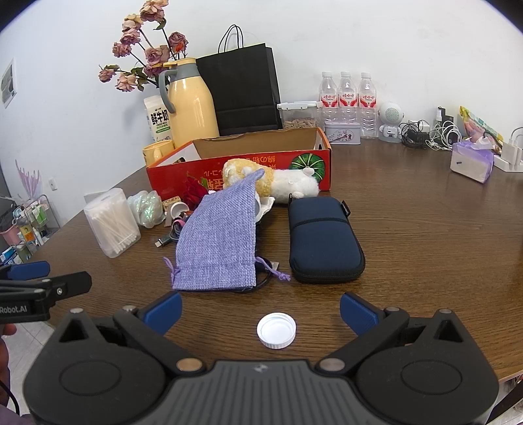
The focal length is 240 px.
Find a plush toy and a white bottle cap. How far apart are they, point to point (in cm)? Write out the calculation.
Plush toy: pixel (277, 183), depth ~ 32.9 cm
White bottle cap: pixel (277, 328), depth ~ 18.0 cm
Offset in the image plane ~ 14.4 cm
Depth offset = 32.9 - 18.0 = 14.9 cm
Total distance = sqrt(offset in the image plane**2 + depth offset**2) = sqrt(14.4**2 + 14.9**2) = 20.7 cm
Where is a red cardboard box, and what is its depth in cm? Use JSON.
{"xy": [209, 161], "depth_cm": 38.0}
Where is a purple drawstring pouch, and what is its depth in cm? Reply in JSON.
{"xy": [216, 242], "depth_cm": 24.2}
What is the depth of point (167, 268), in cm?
27.3
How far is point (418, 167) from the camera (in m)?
0.461
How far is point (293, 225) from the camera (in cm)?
26.9
